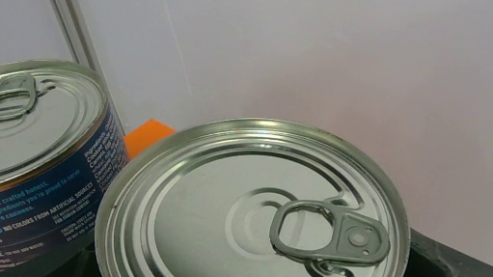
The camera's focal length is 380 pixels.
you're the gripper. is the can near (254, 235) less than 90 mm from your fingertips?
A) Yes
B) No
A
